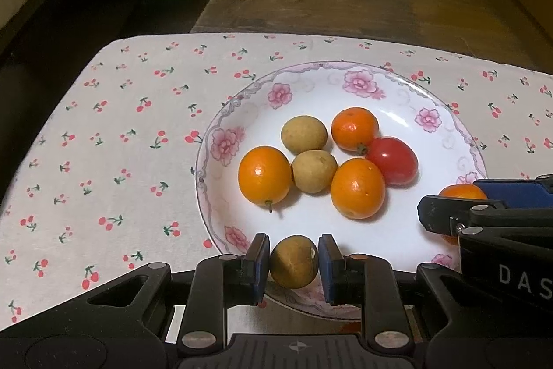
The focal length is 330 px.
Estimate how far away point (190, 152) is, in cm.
24.1
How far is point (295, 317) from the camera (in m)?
0.180
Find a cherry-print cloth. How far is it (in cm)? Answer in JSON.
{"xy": [100, 200], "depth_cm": 21.3}
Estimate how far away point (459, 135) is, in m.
0.215
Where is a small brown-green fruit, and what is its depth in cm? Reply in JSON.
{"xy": [294, 256], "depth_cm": 14.6}
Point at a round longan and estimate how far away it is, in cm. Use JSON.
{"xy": [304, 133], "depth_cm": 21.4}
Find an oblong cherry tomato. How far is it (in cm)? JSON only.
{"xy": [396, 161], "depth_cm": 20.3}
